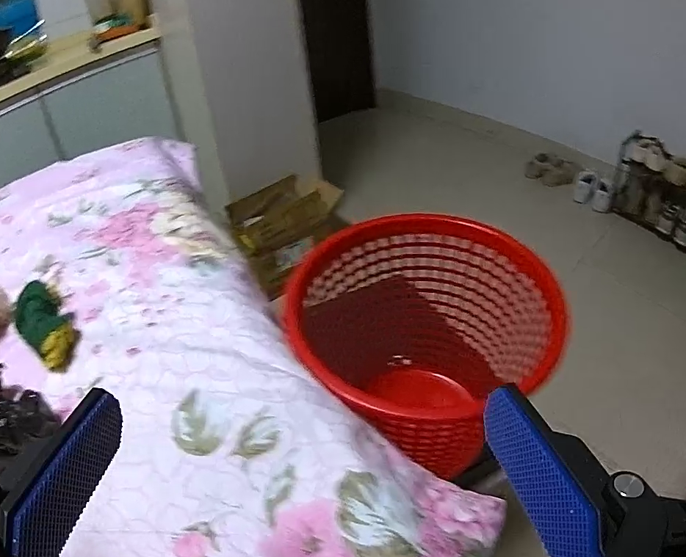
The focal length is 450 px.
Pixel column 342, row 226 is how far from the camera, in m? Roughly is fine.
1.58 m

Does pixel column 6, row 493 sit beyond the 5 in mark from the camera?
No

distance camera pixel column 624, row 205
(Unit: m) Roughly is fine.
1.48 m

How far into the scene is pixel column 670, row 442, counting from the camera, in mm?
826 mm

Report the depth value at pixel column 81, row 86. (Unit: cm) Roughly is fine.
104 cm

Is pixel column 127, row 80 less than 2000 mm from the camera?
Yes

